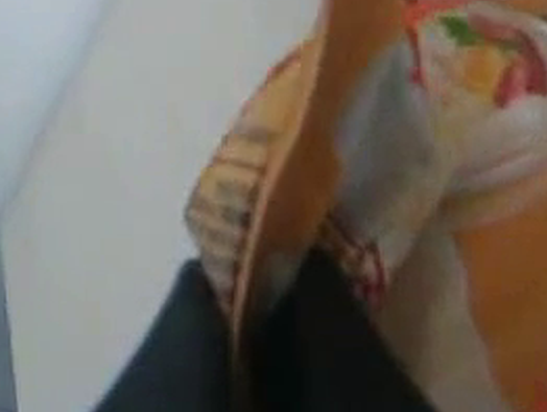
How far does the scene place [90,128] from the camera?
28.59 inches

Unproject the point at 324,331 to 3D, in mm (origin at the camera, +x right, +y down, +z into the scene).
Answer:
(5, 12, 99)

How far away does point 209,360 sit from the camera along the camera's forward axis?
0.310 ft

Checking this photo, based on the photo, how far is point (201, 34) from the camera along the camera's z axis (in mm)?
607

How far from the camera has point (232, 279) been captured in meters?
0.102

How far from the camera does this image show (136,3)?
72.9 cm

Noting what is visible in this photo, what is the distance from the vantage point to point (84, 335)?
2.035 feet

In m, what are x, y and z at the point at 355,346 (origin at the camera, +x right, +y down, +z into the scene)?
(0.008, 0.013, 0.098)

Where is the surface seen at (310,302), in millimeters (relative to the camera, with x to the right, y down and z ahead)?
(4, 9, 105)

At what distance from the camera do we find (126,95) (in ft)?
2.250

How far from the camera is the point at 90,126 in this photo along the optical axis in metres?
0.728

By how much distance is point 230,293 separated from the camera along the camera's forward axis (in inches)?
4.07
